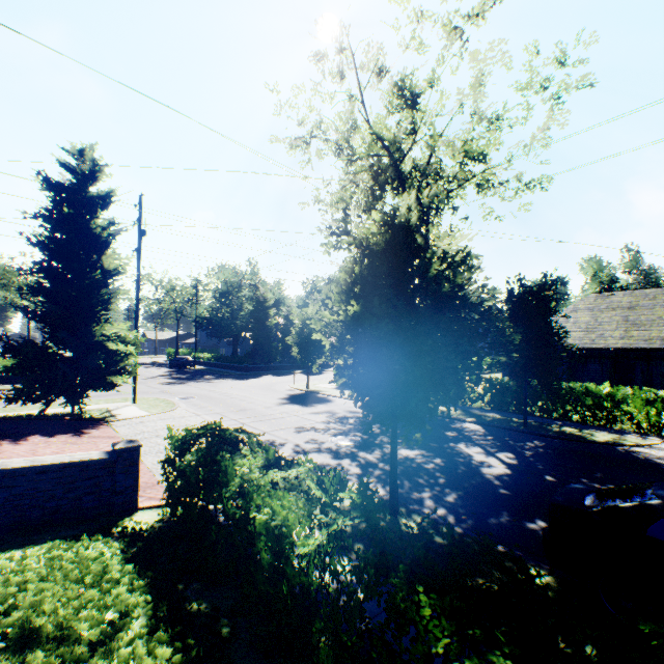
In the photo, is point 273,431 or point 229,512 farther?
point 273,431

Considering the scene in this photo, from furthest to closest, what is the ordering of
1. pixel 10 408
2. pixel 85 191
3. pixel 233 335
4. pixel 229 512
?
pixel 233 335 > pixel 10 408 > pixel 85 191 > pixel 229 512

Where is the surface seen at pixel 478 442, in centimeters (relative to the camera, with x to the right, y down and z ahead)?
(528, 398, 1195)

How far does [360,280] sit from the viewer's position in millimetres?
6484

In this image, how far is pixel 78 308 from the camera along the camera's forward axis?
14.4 meters

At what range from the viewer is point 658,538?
12.8 feet

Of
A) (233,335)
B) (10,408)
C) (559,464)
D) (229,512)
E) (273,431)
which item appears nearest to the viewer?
(229,512)

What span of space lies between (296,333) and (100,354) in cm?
1285

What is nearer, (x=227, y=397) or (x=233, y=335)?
(x=227, y=397)

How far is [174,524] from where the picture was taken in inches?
245

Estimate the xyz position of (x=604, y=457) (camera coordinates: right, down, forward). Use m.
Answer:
(8.57, 3.93, 10.45)

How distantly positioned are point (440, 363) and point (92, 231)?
1539cm

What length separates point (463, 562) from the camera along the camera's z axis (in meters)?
5.15

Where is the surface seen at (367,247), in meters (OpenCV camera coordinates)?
(0.67, -1.59, 6.23)

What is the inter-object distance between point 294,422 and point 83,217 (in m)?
13.0

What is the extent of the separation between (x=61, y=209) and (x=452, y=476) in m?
18.3

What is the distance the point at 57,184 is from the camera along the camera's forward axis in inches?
551

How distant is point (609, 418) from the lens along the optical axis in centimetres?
1378

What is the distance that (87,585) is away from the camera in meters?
4.01

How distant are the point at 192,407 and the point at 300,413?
19.8 feet

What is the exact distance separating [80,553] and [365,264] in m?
6.53

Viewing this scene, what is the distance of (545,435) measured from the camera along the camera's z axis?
12.8 m

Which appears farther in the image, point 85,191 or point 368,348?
point 85,191
